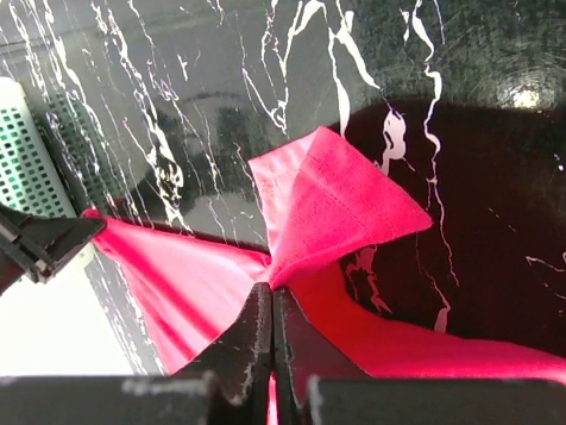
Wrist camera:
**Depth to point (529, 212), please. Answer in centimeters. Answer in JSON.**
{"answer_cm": 16.4}

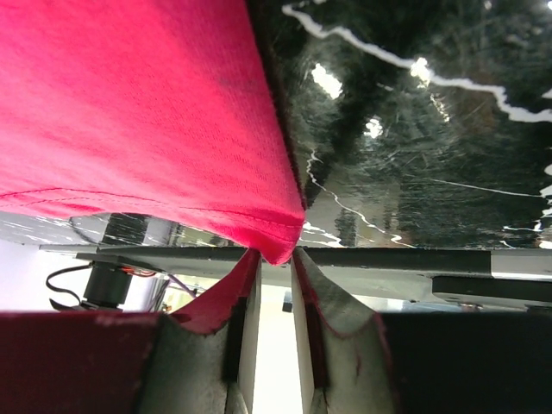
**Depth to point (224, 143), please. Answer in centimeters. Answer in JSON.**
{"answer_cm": 8.1}

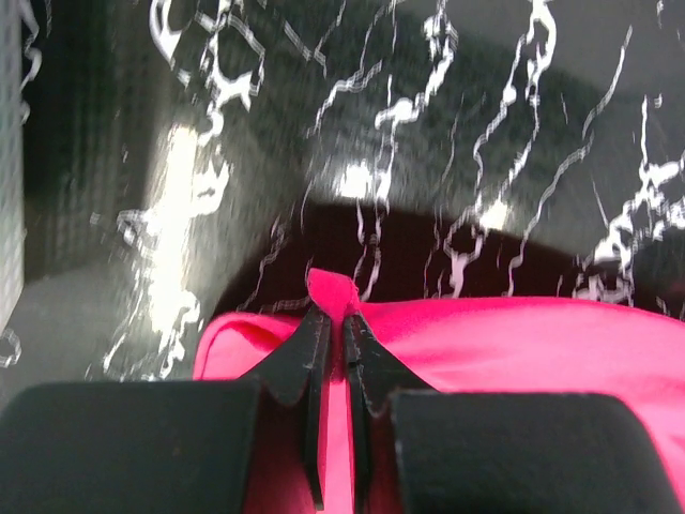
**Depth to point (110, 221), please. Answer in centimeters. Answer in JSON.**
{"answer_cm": 21.5}

